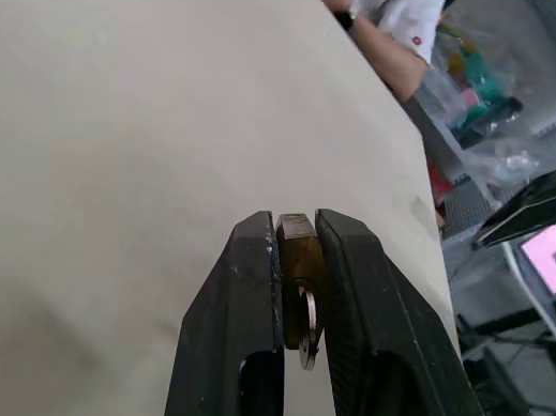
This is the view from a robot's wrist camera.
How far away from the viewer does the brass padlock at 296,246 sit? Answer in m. I'd estimate 0.084 m.
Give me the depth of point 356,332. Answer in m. 0.064 m or so.
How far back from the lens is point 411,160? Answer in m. Somewhere near 0.495 m.
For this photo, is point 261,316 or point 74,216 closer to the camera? Point 261,316 is closer to the camera.
